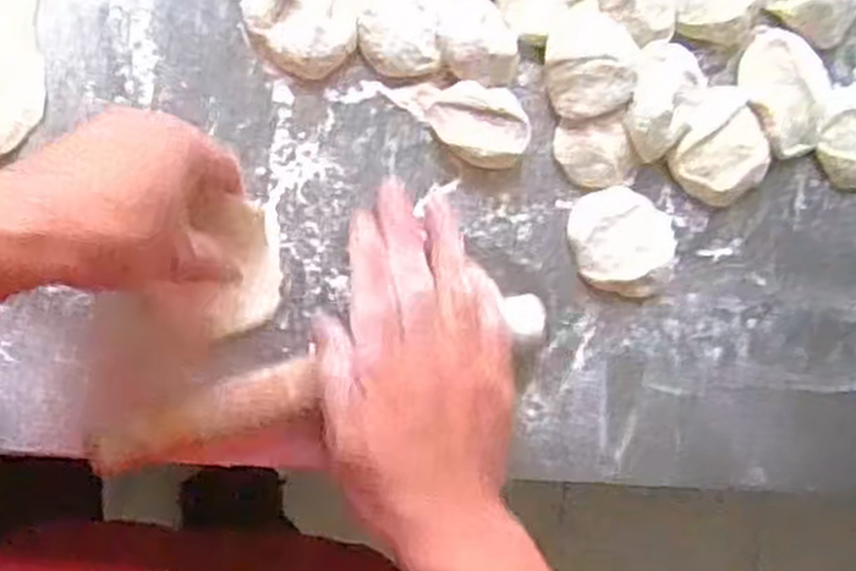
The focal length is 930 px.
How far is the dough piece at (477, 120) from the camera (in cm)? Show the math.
Opposite edges: (425, 124), (531, 124)
Actual size: about 5.0 cm
Size in the image = 531 - 425 = 106 px
Depth = focal length * actual size / size in the image = 930 * 5.0 / 106 = 43.9 cm
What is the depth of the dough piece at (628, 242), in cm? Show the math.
Opposite edges: (623, 185), (623, 298)
Actual size: about 5.5 cm
Size in the image = 298 - 185 = 113 px
Depth = focal length * actual size / size in the image = 930 * 5.5 / 113 = 45.3 cm
